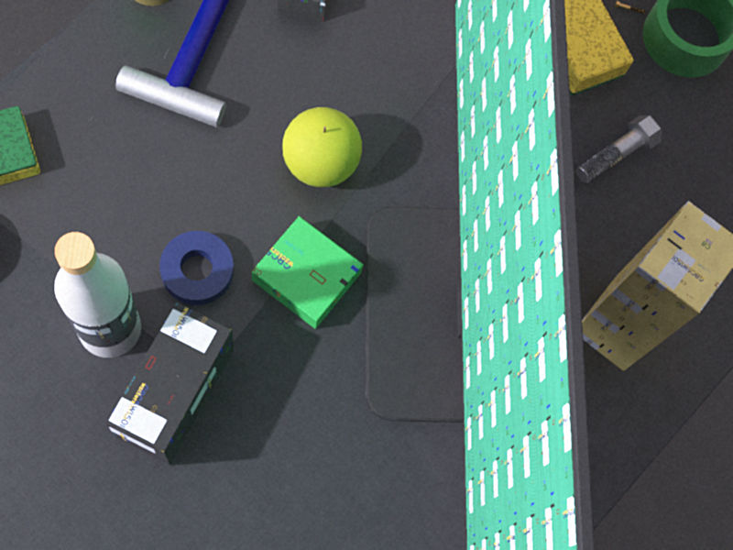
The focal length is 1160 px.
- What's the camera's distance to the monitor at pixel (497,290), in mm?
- ~906 mm
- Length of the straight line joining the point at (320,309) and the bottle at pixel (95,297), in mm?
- ~238 mm
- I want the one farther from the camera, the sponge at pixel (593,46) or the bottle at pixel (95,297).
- The sponge
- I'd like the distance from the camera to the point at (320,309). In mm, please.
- ~1125 mm
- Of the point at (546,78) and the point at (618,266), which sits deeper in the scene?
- The point at (618,266)
